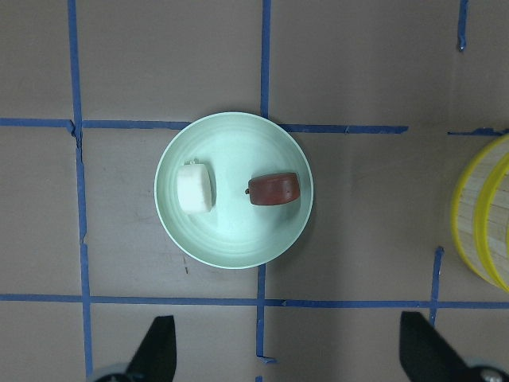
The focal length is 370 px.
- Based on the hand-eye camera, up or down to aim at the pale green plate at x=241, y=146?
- up
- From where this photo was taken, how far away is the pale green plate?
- 0.473 m
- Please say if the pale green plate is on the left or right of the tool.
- left
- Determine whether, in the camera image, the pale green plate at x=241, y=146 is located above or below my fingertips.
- above
